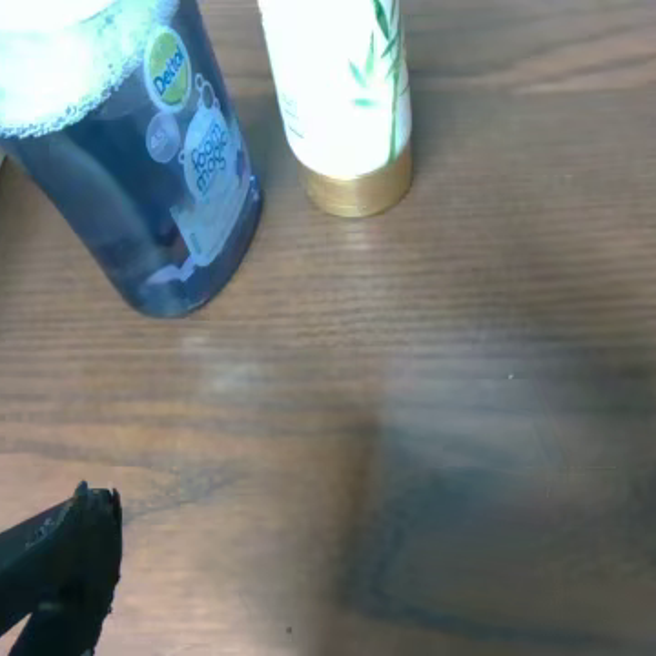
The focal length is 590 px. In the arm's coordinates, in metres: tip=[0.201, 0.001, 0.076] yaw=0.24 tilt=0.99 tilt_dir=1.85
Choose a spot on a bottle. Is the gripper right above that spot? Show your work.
Bottle: at (92, 92)
Going straight down, the gripper lands at: (429, 608)
Error right in the picture: about -0.081 m
Error up in the picture: about 0.110 m
Picture right, in the arm's axes = (cos(yaw), sin(yaw)) = (cos(0.24), sin(0.24)) = (0.971, 0.238)
Picture up, in the arm's axes = (-sin(yaw), cos(yaw)) = (-0.238, 0.971)
Move = error right * picture right + error up * picture up = -0.081 * (0.971, 0.238) + 0.110 * (-0.238, 0.971) = (-0.105, 0.088) m
New position = tip + move = (0.201, 0.001) + (-0.105, 0.088) = (0.096, 0.089) m
Distance to move = sqrt((-0.105)^2 + 0.088^2) = 0.137 m
Lined up (within 0.02 m)? 0.137 >= 0.02, so no
